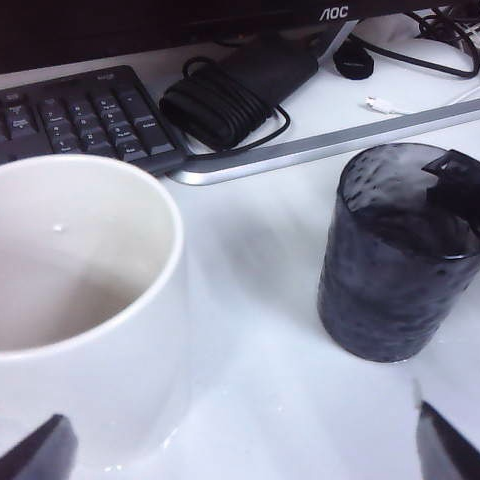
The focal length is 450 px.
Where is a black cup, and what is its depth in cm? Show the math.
Position in the image: (418, 224)
Opposite edges: (387, 361), (433, 147)
Apparent span = sqrt((433 - 387)**2 + (361 - 147)**2) = 219 px
Actual span ~ 11.7 cm
Depth = focal length * actual span / apparent span = 450 * 11.7 / 219 = 24.0 cm
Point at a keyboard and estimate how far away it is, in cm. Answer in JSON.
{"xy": [100, 112], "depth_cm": 34.3}
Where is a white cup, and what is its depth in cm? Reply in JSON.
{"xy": [73, 322], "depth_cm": 22.2}
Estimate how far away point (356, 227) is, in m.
0.184
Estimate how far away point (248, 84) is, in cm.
38.0
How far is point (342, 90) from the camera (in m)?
0.448
